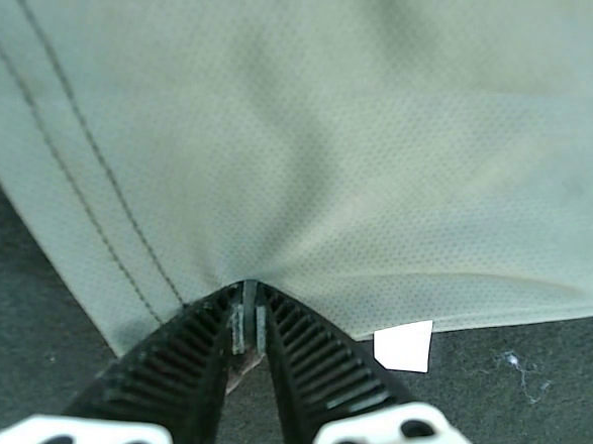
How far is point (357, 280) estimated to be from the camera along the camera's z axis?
0.127 m

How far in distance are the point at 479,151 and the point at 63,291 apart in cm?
11.9

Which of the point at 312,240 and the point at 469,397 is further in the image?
the point at 469,397

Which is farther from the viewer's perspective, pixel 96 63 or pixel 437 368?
pixel 437 368

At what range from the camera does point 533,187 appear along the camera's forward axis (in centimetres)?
12.8

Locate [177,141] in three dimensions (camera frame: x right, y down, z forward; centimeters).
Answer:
(-2.9, -2.0, 11.3)

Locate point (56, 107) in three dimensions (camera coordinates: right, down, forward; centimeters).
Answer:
(-5.7, -2.7, 11.0)

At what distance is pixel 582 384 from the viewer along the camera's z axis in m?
0.167

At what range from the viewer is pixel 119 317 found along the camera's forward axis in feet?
0.401

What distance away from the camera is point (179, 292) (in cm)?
12.3

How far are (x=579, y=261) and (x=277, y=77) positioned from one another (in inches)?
3.98

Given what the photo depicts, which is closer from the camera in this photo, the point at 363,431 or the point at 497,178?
the point at 363,431

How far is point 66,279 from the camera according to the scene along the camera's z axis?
12.1cm

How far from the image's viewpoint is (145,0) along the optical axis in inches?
4.06

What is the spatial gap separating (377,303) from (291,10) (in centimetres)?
7.9

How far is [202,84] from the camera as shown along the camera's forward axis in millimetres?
110

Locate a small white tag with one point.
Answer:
(401, 344)

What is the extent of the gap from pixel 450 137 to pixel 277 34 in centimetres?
5.1
